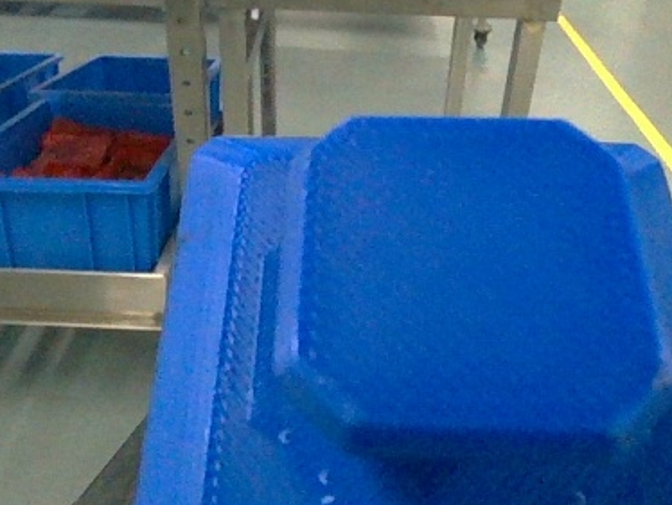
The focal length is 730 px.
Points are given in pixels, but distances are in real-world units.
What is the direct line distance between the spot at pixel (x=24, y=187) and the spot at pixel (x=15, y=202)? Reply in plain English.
It's about 0.040 m.
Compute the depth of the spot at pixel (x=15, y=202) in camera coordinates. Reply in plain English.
Looks like 1.126 m.
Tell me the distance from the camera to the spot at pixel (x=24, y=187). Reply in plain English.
It's 1.102 m away.
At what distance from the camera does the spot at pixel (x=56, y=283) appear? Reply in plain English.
Roughly 1.163 m from the viewpoint.
